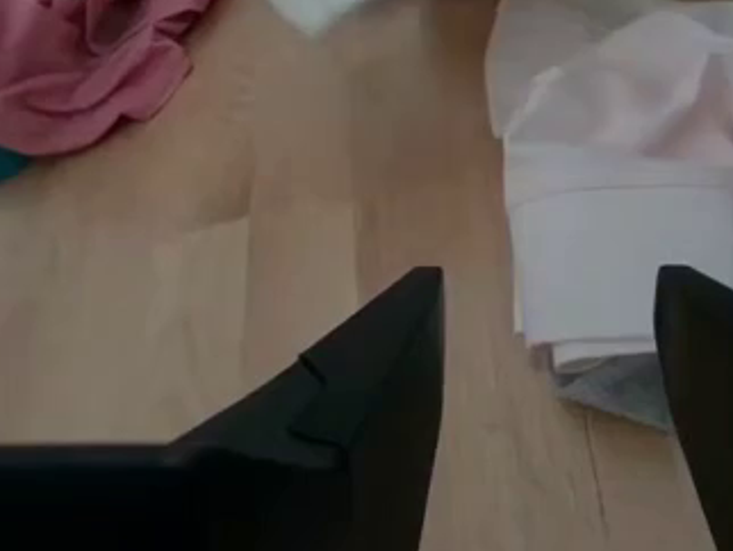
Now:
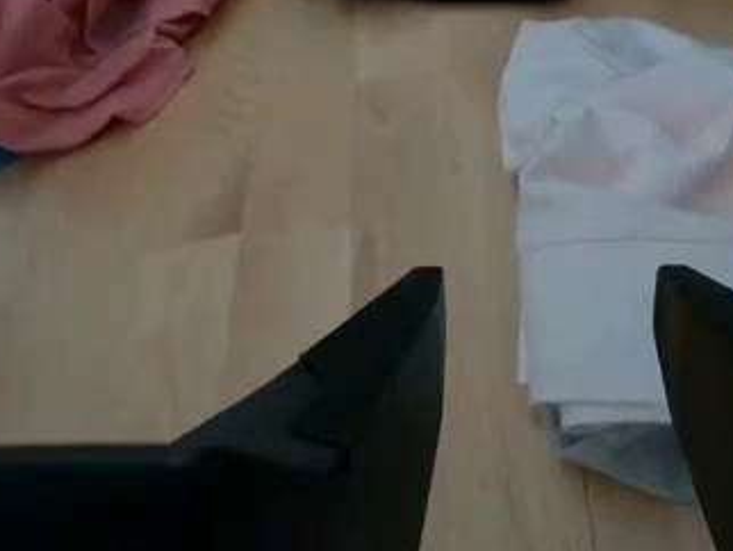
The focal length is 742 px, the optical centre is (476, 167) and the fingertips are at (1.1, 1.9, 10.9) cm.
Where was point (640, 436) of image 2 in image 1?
[635, 368]
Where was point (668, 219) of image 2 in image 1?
[644, 168]
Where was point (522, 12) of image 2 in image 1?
out of view
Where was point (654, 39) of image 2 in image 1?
[628, 0]
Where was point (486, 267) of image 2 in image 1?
[482, 232]
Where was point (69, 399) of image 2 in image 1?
[98, 386]
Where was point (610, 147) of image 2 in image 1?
[586, 106]
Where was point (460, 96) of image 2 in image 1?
[450, 71]
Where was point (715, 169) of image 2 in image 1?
[687, 118]
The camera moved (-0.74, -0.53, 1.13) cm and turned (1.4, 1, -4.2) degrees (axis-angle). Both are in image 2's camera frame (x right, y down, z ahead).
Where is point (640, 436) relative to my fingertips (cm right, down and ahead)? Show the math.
In image 1: (635, 368)
Lens distortion: small
Without the rotation = (635, 368) rotated by (-1.4, -1, 4.2) degrees = (607, 398)
Disparity in y = 398 - 436 = -38 px
Pixels from centre = 398 - 167 = 231 px
Depth = (focal length * move down - pixels from centre * move ahead) / disparity = (742 * (-0.53) - 231 * 1.13) / (-38) = (-393.26 - 261.03) / (-38) = -654.29 / (-38) = 17.2 cm
Right of the camera = (x - centre x) * depth / focal length = (640 - 476) * 17.2 / 742 = 3.8 cm
Down from the camera = (y - centre y) * depth / focal length = (436 - 167) * 17.2 / 742 = 6.2 cm
From the fingertips = (right, down, depth) - fingertips = (3.8, 6.2, 17.2) - (1.1, 1.9, 10.9) = (2.7, 4.3, 6.3) cm
Between the fingers? no
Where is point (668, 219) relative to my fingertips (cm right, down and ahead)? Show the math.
In image 1: (644, 168)
Lens distortion: small
Without the rotation = (644, 168) rotated by (-1.4, -1, 4.2) degrees = (629, 198)
Disparity in x = 629 - 668 = -39 px
Pixels from centre = 629 - 476 = 153 px
Depth = (focal length * move right - pixels from centre * move ahead) / disparity = (742 * (-0.74) - 153 * 1.13) / (-39) = (-549.08 - 172.89) / (-39) = -721.97 / (-39) = 18.5 cm
Right of the camera = (x - centre x) * depth / focal length = (668 - 476) * 18.5 / 742 = 4.8 cm
Down from the camera = (y - centre y) * depth / focal length = (219 - 167) * 18.5 / 742 = 1.3 cm
From the fingertips = (right, down, depth) - fingertips = (4.8, 1.3, 18.5) - (1.1, 1.9, 10.9) = (3.7, -0.6, 7.6) cm
Between the fingers? no
